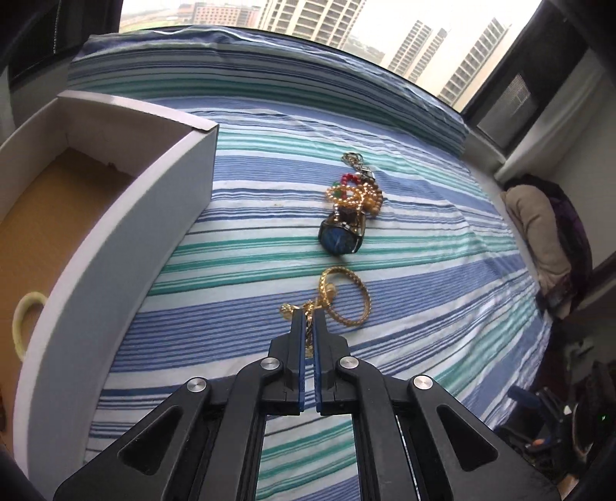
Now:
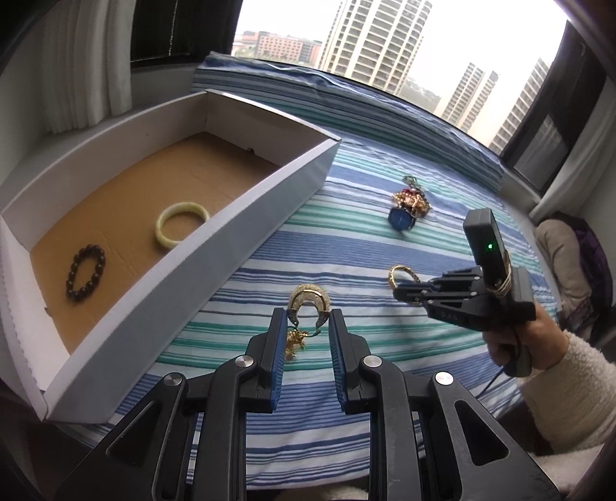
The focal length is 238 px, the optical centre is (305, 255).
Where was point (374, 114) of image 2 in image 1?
[300, 70]
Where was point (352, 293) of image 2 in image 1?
hidden
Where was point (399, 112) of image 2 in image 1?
[335, 66]
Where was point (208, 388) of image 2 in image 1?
on the gripper
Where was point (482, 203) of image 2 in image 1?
[447, 173]
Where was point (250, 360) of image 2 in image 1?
on the gripper
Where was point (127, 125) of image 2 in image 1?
out of view
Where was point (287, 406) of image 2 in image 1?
out of view
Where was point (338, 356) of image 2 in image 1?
on the gripper
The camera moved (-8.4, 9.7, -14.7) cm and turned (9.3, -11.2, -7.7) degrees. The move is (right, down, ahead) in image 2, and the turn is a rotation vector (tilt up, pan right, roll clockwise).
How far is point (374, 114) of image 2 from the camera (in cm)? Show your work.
In image 1: (300, 70)
Lens distortion: too large to triangulate
Depth ≈ 59.3 cm
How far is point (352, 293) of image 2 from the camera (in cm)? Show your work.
In image 1: hidden, so can't triangulate
Depth ≈ 30.3 cm
